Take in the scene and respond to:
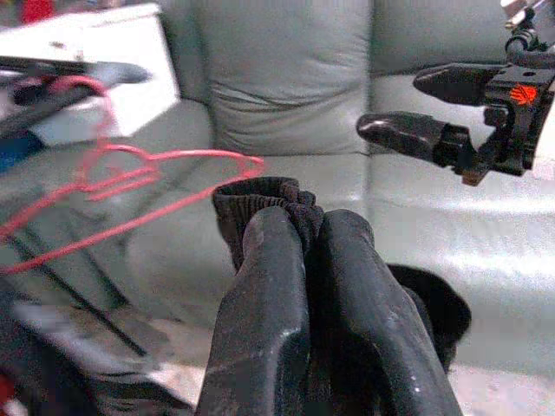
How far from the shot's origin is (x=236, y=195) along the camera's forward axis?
4.94 inches

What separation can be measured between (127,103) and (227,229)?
90.3cm

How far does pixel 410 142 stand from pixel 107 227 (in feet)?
2.271

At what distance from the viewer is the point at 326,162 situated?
92.5 centimetres

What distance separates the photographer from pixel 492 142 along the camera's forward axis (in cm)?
22.2

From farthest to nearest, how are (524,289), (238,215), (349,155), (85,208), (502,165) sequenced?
(349,155)
(85,208)
(524,289)
(502,165)
(238,215)

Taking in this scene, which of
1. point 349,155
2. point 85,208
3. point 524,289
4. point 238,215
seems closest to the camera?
point 238,215

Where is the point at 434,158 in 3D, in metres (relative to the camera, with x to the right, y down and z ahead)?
(0.106, -0.035, 0.242)

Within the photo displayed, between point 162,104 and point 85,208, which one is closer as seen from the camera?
point 85,208

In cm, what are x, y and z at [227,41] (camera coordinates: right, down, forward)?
(-14.8, -46.4, 96.3)

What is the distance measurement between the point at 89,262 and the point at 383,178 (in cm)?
76.0

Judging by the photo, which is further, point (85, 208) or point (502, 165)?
point (85, 208)

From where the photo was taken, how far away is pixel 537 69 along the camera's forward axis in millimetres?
207

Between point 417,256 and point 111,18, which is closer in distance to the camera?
point 417,256

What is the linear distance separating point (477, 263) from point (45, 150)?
39.69 inches

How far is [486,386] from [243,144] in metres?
0.873

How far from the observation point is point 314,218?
0.091 meters

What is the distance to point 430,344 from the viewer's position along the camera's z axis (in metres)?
0.061

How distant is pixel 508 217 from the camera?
66.3 cm

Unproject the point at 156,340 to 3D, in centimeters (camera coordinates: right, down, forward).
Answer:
(-36.6, 38.9, 102.3)

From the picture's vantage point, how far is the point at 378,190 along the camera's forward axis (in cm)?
80.4

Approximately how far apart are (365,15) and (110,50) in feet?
2.163

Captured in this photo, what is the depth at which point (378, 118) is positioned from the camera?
10.58 inches
